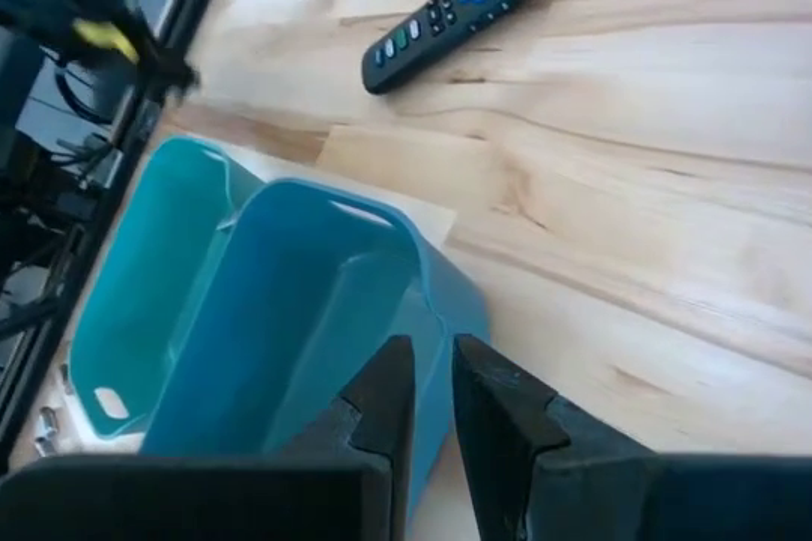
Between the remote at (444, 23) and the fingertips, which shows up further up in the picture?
the remote at (444, 23)

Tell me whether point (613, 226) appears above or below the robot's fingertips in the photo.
above

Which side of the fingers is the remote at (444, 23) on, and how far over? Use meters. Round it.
right by 0.03 meters

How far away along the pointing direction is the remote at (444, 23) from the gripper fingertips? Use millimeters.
240 millimeters

